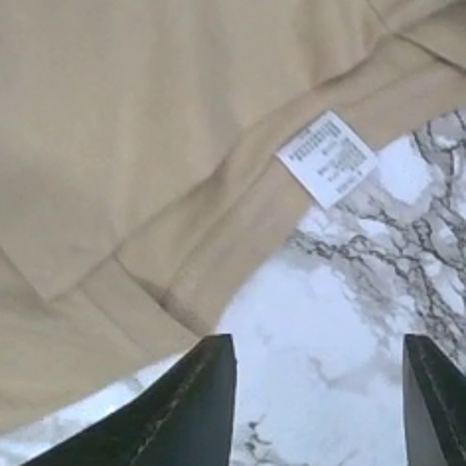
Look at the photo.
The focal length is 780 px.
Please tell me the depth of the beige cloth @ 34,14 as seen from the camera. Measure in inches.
Its depth is about 10.5 inches.

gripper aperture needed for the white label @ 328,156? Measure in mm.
About 31 millimeters, judging by the image.

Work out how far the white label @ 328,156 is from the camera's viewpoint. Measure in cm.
It's about 32.8 centimeters away.

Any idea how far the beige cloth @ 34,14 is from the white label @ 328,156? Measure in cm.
Looks like 12.5 centimeters.

